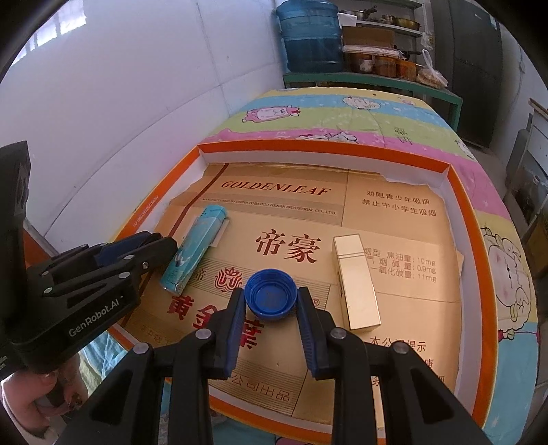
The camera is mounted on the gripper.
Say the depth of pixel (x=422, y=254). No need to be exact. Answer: Approximately 13 centimetres
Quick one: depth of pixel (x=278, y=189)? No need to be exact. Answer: Approximately 20 centimetres
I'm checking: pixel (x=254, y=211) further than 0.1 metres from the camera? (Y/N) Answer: Y
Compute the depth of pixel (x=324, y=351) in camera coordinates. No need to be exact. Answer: Approximately 7 centimetres
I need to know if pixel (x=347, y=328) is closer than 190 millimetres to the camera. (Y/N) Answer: Y
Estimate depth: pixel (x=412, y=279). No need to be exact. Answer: Approximately 12 centimetres
